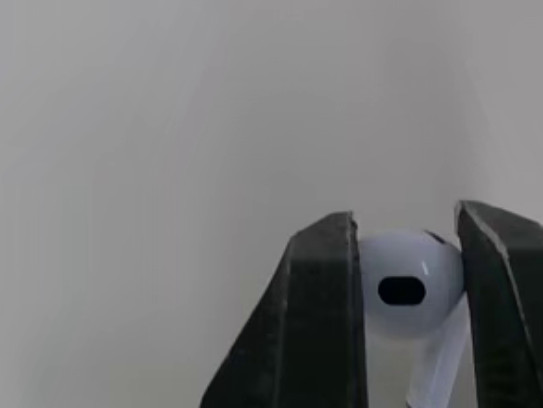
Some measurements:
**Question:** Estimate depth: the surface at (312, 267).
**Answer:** 7.8 cm.

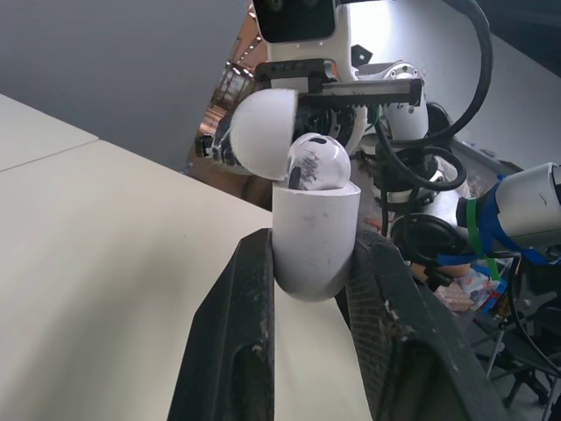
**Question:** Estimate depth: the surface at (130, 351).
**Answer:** 22.2 cm.

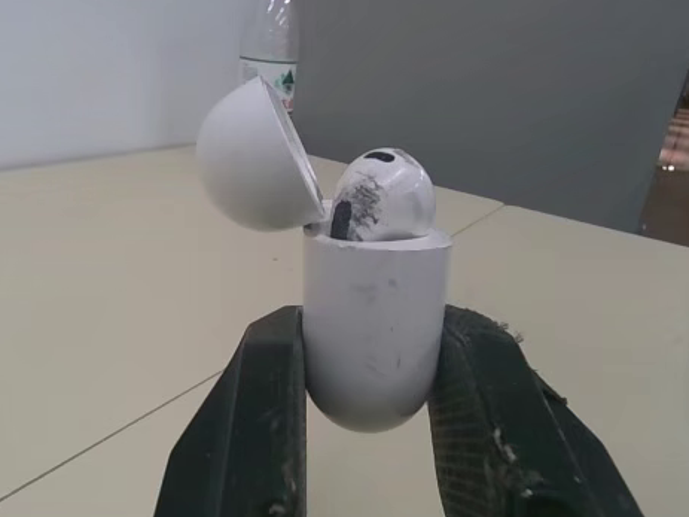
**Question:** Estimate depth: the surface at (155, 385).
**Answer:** 27.6 cm.

